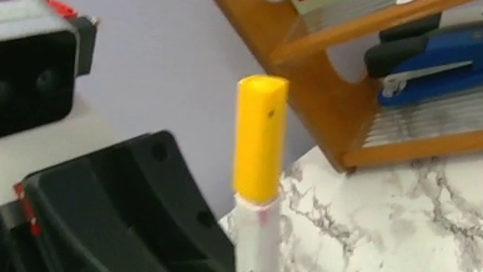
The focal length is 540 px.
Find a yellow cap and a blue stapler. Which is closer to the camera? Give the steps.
Yellow cap: pixel (262, 89), depth ≈ 13.0 cm
Blue stapler: pixel (428, 66), depth ≈ 53.0 cm
Depths: 13.0 < 53.0
Closer to the camera: yellow cap
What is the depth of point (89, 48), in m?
0.212
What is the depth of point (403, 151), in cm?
50.8
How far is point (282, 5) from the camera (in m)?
0.498
